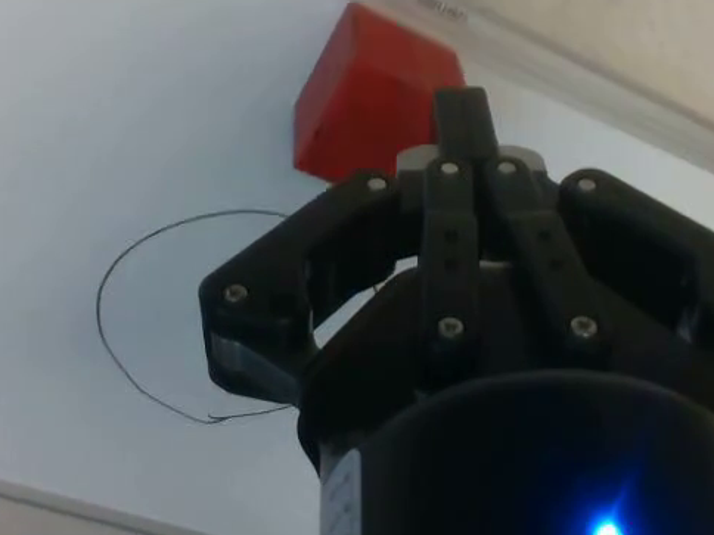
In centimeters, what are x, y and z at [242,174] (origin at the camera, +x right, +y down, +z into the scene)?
(-5.0, -4.1, 39.3)

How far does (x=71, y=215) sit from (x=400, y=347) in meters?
0.296

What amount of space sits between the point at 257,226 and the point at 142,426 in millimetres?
163

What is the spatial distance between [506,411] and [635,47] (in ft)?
0.923

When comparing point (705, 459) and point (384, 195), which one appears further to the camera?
point (384, 195)

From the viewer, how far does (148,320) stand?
1.481ft

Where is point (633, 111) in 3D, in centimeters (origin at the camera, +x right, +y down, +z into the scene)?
(11.6, -6.6, 37.9)

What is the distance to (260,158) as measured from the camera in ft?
1.272

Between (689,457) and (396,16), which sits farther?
(396,16)

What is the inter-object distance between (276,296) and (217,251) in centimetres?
26.6

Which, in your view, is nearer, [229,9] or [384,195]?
[384,195]

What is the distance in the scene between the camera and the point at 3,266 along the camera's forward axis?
0.427 metres

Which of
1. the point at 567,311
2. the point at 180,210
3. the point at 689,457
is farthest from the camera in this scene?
the point at 180,210

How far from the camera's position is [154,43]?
352mm

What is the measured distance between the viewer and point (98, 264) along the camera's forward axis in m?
0.426

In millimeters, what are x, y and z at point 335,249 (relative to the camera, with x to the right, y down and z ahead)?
(-4, -4, 180)

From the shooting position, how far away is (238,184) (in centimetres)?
39.7

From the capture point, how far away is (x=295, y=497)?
1.819ft

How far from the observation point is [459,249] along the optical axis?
0.155m

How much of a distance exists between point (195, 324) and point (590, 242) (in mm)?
301

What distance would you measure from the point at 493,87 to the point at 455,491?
0.283m

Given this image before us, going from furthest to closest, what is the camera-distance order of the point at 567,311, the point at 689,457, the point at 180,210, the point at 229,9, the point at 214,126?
the point at 180,210, the point at 214,126, the point at 229,9, the point at 567,311, the point at 689,457

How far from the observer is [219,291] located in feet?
0.533
